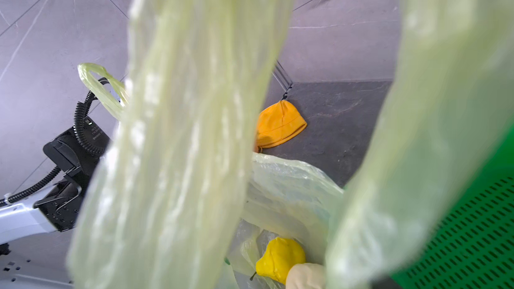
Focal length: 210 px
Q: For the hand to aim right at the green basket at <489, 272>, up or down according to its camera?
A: down
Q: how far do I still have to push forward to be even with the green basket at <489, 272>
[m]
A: 0.073
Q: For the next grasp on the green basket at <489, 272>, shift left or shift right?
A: right
